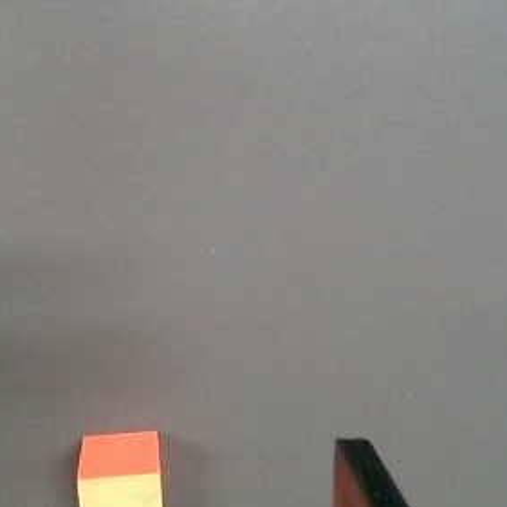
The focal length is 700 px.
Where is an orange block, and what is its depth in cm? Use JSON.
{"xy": [118, 471], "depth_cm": 51.8}
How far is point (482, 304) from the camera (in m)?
0.551
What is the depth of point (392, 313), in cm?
55.0
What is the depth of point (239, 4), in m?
0.497
